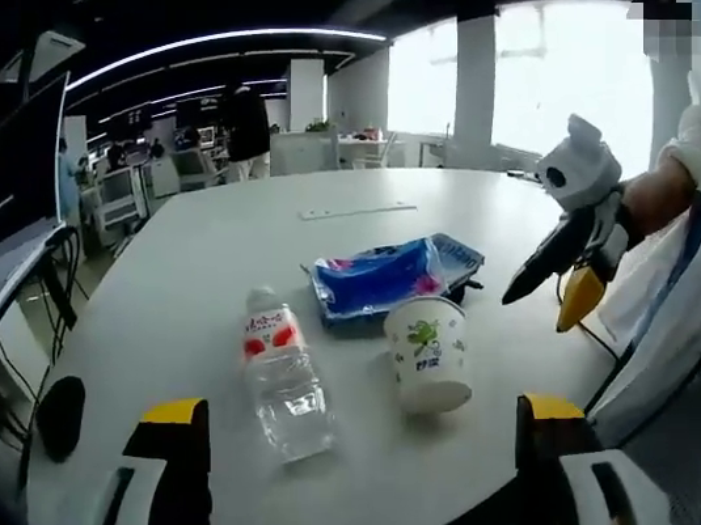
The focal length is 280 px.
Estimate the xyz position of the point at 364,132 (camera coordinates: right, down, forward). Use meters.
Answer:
(0.190, -1.875, 3.686)

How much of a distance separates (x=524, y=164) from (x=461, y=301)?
266.5 cm

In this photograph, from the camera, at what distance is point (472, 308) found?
0.315m

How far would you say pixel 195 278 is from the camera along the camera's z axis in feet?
1.259

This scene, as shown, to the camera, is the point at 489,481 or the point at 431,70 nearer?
the point at 489,481

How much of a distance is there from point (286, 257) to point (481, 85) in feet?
10.555

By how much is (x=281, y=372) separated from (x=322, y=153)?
67.22 inches

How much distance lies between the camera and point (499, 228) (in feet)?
1.884

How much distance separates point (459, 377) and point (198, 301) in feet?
1.065

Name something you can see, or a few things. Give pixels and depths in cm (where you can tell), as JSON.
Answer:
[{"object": "blue plastic packet", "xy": [378, 276], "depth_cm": 29.8}, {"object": "round white table", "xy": [210, 250], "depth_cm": 46.9}, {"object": "white paper cup", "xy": [430, 352], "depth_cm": 18.3}, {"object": "clear plastic water bottle", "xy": [284, 385]}]

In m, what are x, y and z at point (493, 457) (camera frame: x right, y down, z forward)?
(0.106, 0.145, 0.148)

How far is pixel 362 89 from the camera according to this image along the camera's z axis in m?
4.953

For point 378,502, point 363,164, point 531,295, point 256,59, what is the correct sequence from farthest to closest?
point 256,59
point 363,164
point 531,295
point 378,502

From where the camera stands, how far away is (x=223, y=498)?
0.123 metres

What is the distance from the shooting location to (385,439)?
17.5 centimetres

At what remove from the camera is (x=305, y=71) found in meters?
4.876

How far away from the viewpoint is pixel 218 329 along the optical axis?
28.4cm
